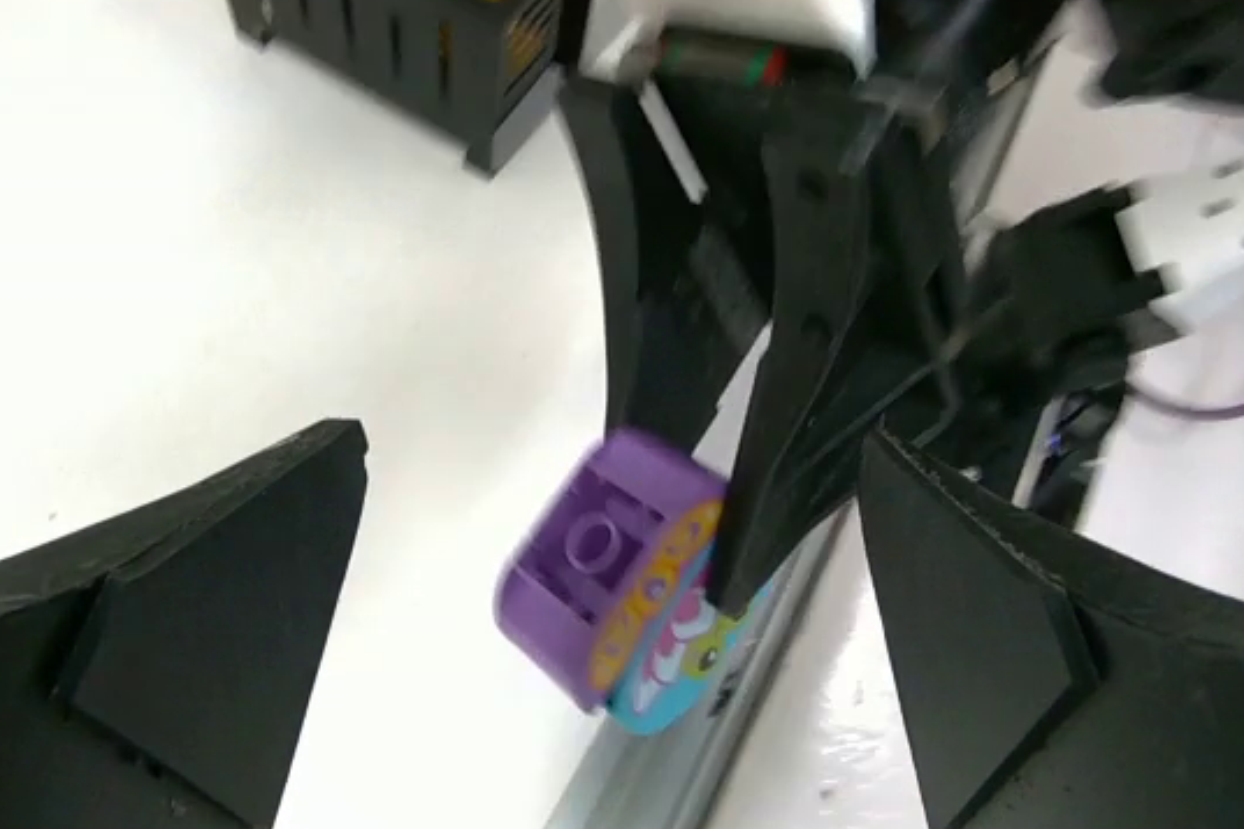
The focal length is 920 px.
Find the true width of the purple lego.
About 0.036 m.
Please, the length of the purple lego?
About 0.057 m.
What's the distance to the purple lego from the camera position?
About 0.210 m.
